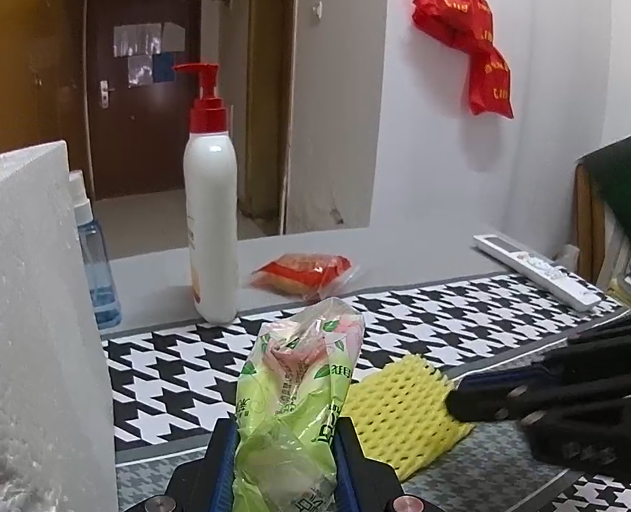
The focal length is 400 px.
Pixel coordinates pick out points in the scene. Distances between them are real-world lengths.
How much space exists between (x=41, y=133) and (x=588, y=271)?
9.828 feet

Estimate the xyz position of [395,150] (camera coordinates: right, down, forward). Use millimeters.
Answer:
(284, -382, 1387)

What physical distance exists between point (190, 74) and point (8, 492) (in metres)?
3.83

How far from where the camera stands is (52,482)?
0.07 meters

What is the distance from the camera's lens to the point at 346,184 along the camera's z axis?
1.59 m

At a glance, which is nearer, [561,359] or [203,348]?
[561,359]

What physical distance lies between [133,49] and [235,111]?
1.22 metres

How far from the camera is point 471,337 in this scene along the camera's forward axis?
32.0cm

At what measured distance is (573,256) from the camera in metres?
1.90

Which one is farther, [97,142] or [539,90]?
[97,142]

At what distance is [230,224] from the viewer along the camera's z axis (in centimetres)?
28.7

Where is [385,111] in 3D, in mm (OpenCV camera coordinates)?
(243, -504, 1314)

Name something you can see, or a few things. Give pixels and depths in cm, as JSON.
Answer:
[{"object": "green plastic bag", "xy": [293, 426], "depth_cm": 10.1}, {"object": "white pump bottle", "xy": [210, 224], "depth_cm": 27.8}]

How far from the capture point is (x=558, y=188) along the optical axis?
185.7 cm

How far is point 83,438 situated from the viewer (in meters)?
0.12

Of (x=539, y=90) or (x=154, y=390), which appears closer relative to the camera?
(x=154, y=390)

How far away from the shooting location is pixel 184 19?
10.045 feet

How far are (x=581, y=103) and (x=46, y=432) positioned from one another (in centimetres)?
238.8
